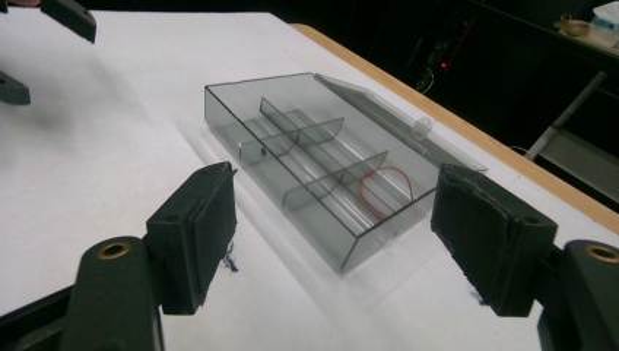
The picture puts the spot at (286, 263) at a depth of 8.2 in.
The direct distance between the spot at (424, 154) and the spot at (559, 158) works out to 59.3 in.
Relative to the spot at (196, 223), the spot at (580, 119) is further back by 47.9 in.
Of the spot at (559, 158) and the spot at (542, 204), the shallower in depth is the spot at (542, 204).
The spot at (424, 154) lies at roughly 10.4 in from the camera.
Measured point to point, the spot at (196, 223) and the spot at (381, 252) are 7.3 in apart.
Measured point to point, the spot at (286, 263) and the spot at (542, 204) are 11.4 in apart.
The z-distance from the camera to the spot at (381, 252) is 9.2 in.
